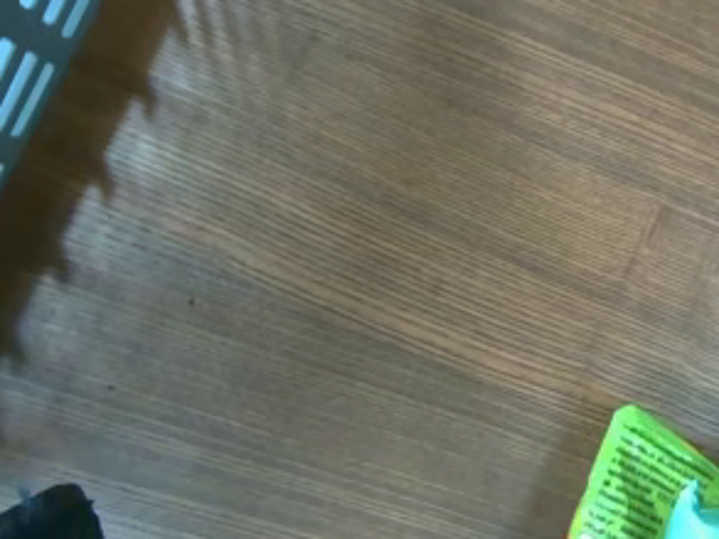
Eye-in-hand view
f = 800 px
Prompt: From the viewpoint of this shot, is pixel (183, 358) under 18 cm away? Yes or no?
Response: No

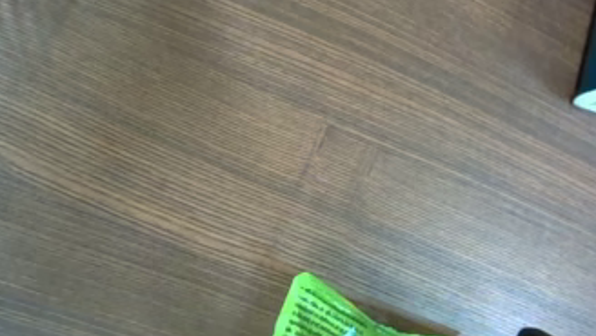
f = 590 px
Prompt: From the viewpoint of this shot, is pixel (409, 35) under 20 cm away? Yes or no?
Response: No

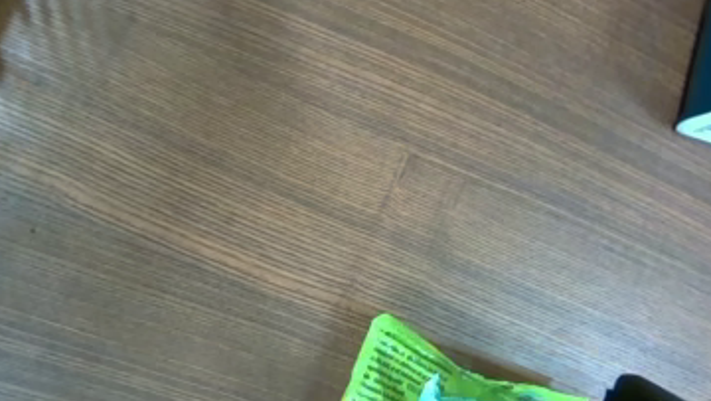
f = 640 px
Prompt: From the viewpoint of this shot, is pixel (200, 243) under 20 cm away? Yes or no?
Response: No

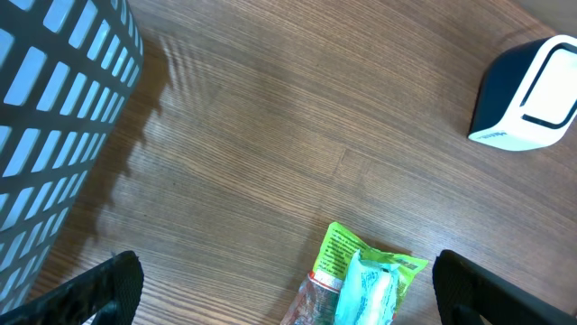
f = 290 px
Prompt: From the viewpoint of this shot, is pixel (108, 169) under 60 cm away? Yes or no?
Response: Yes

